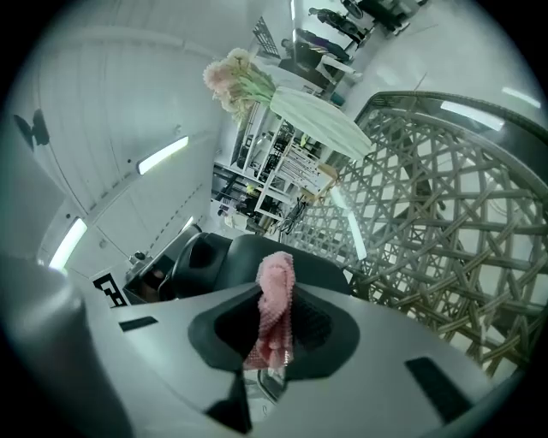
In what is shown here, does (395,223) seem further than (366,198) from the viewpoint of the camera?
No

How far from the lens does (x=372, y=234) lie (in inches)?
6.68

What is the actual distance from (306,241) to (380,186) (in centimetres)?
23.7

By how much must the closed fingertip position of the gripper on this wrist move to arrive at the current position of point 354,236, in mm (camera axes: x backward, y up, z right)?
(-99, 23, 141)

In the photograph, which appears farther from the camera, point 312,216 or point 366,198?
point 312,216

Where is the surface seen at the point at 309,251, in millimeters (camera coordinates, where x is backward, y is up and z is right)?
(-325, -85, 83)

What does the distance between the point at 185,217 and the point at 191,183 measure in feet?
3.85

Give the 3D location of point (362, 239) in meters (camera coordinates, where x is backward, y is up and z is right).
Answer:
(-0.186, -0.033, 0.137)

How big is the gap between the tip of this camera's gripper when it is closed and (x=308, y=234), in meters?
0.28

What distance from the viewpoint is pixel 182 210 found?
3.40 meters

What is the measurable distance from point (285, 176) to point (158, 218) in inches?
138.48

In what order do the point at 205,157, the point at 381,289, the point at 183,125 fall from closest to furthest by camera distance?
the point at 381,289, the point at 183,125, the point at 205,157

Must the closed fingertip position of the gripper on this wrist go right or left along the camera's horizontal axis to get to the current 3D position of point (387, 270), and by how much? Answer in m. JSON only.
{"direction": "right", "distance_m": 0.145}

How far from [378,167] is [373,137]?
9.3cm

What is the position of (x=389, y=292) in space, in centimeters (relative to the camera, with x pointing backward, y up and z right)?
(-11.3, -8.7, 13.3)

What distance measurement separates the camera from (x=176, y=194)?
112.59 inches

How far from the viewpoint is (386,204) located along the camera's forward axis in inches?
6.34

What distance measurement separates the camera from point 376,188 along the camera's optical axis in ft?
0.62

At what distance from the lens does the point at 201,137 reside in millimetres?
2654

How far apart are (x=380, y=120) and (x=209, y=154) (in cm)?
455.7

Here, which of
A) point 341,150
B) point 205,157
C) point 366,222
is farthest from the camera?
point 205,157

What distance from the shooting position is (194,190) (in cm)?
373.4

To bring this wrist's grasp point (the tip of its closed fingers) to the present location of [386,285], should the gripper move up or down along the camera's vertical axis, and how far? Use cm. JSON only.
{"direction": "down", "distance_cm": 2.8}

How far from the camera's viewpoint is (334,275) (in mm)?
150

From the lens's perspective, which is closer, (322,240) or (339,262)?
(339,262)

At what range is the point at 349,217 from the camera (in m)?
0.23

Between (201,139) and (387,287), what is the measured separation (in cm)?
383.7
